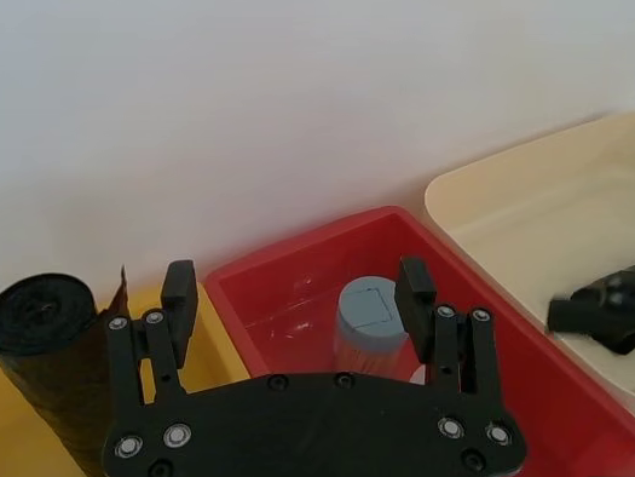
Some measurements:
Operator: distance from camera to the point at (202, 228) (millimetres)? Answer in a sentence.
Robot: The range from the camera to the point at (202, 228) is 353 mm.
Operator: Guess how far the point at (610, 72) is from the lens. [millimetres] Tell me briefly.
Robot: The point at (610, 72) is at a depth of 520 mm.
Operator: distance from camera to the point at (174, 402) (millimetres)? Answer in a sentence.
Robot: As far as I can tell, the point at (174, 402) is 126 mm from the camera.
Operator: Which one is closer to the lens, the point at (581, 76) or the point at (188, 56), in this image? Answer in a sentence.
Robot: Between the point at (581, 76) and the point at (188, 56), the one that comes first in depth is the point at (188, 56).
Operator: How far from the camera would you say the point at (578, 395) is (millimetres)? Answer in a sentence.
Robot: In this image, the depth of the point at (578, 395) is roughly 310 mm.
